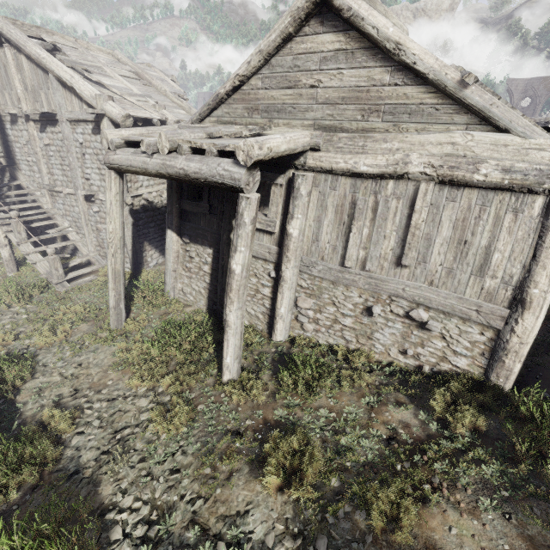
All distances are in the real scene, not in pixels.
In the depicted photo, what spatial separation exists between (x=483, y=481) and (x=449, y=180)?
4.81 metres

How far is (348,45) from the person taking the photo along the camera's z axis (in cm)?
538

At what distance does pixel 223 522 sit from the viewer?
3.89m

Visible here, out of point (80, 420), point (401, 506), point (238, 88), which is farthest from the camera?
point (238, 88)

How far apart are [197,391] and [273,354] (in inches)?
82.8

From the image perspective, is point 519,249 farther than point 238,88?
No

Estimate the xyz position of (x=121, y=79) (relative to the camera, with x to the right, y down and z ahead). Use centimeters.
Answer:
(-677, -863, 1214)

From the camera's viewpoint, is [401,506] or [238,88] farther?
[238,88]

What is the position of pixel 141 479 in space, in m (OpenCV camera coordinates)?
(-2.23, 3.42, 4.58)

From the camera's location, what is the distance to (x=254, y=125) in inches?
280

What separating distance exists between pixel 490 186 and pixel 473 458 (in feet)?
14.6

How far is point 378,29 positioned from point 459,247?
421 centimetres

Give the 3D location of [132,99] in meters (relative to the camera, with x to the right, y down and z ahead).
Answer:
(-5.66, -6.99, 10.94)

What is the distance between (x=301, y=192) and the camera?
649 cm

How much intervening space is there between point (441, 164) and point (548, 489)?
5.10 meters

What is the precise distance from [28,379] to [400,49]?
36.6 feet

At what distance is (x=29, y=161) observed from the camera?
12641 mm

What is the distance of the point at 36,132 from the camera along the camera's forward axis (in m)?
11.9

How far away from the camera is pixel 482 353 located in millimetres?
5512

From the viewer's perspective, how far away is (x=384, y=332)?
6504 millimetres

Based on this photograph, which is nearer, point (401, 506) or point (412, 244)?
point (401, 506)

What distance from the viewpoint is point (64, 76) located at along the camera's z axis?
996 centimetres

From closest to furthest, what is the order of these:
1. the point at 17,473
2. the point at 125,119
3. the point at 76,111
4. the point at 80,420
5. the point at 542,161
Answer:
the point at 542,161 < the point at 17,473 < the point at 80,420 < the point at 125,119 < the point at 76,111
